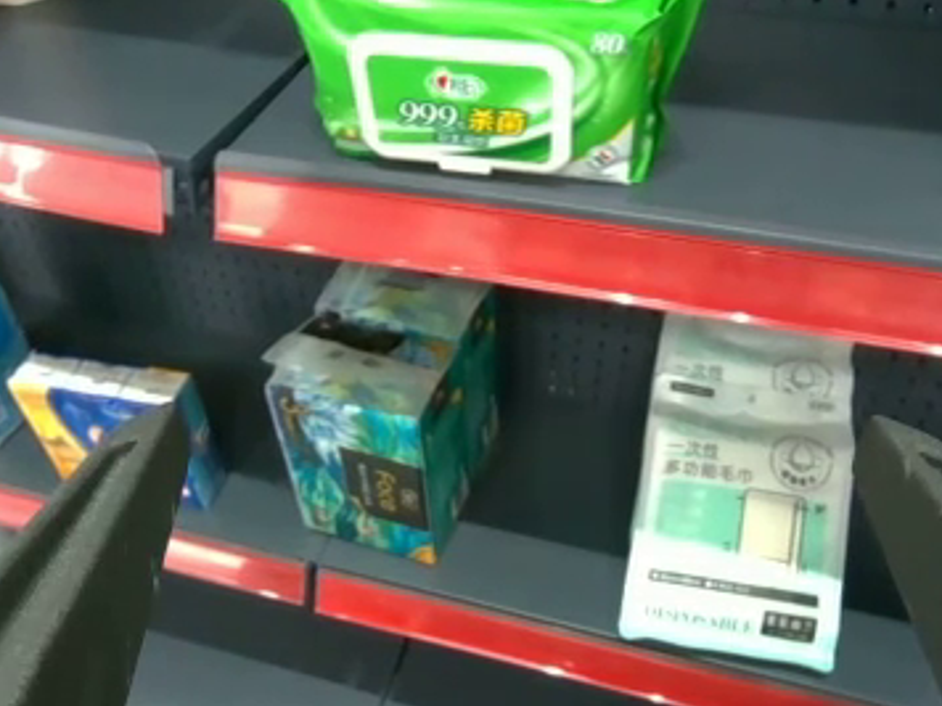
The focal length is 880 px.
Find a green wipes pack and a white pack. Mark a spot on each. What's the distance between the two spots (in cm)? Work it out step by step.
Green wipes pack: pixel (477, 85), depth ≈ 42.8 cm
White pack: pixel (750, 482), depth ≈ 71.4 cm
Offset in the image plane ≈ 29.9 cm
Depth offset = 71.4 - 42.8 = 28.6 cm
Total distance = √(offset in the image plane² + depth offset²) = √(29.9² + 28.6²) = 41.4 cm
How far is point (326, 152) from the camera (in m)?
0.492
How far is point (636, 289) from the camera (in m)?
0.456
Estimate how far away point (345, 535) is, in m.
0.772
